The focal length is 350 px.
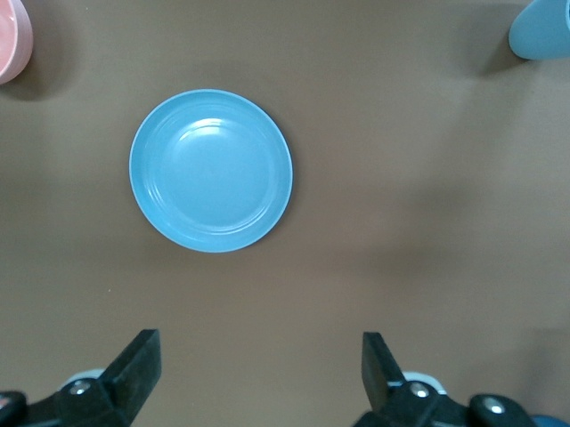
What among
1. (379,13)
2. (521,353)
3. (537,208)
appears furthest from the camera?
(521,353)

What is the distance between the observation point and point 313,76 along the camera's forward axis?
16.19 inches

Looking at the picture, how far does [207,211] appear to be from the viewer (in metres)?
0.450

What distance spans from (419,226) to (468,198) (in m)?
0.071

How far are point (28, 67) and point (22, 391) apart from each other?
47.8cm

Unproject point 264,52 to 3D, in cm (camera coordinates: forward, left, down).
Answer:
(40.6, 2.7, -19.2)

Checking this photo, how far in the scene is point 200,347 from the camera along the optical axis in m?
0.506

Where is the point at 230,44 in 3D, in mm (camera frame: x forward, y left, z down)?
(404, 67, -201)

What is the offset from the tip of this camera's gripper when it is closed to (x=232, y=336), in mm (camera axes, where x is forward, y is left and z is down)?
(337, 68, 118)

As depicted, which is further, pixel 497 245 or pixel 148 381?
pixel 497 245

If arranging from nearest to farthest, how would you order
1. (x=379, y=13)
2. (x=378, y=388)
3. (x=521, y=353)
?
1. (x=378, y=388)
2. (x=379, y=13)
3. (x=521, y=353)

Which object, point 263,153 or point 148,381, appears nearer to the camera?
point 148,381

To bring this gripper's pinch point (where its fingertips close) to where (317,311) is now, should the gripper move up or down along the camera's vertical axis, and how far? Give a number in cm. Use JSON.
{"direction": "down", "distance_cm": 7.8}

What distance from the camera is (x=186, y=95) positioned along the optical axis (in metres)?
0.407

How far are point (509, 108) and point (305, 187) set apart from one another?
0.267 meters

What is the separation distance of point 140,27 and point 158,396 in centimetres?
52.0

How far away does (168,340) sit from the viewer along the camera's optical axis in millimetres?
504

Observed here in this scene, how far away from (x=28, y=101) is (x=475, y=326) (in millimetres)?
667

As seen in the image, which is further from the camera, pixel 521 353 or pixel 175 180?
pixel 521 353

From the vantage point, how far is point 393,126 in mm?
424

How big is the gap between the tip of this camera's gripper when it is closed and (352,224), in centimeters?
31.1

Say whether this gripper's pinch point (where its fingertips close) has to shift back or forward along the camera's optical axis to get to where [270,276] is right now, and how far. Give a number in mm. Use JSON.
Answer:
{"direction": "forward", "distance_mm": 312}

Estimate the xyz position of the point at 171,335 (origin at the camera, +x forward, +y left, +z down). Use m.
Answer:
(0.503, 0.170, 0.177)

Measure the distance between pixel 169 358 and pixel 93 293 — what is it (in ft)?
0.480

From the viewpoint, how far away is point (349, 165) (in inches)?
17.19

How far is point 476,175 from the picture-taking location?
436 mm

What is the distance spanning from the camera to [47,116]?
0.428 m
